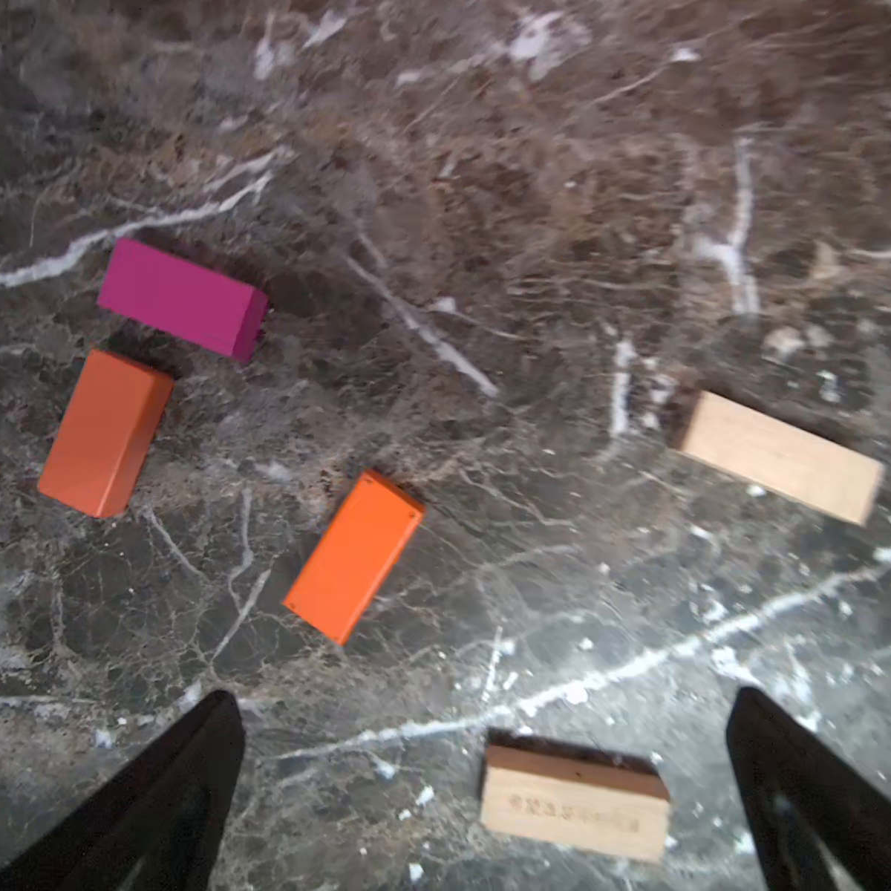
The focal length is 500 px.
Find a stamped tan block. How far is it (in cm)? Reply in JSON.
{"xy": [573, 801], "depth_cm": 19.9}
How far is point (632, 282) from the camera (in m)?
0.213
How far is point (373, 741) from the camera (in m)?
0.216
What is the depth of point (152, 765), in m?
0.075
